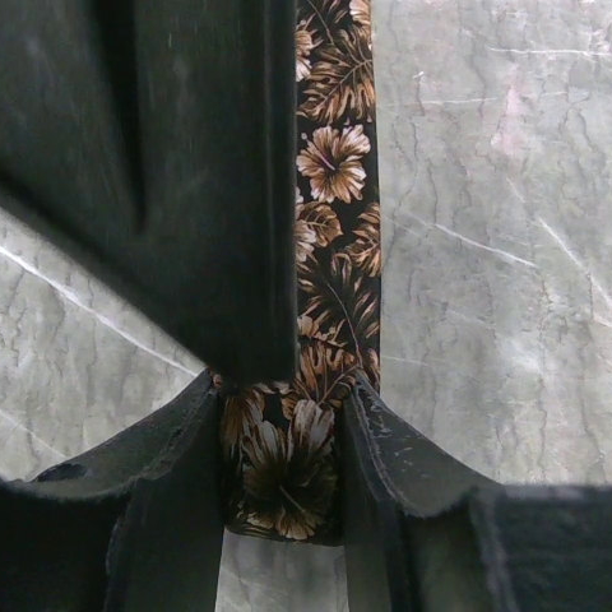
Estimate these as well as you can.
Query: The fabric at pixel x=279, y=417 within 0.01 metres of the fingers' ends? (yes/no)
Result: No.
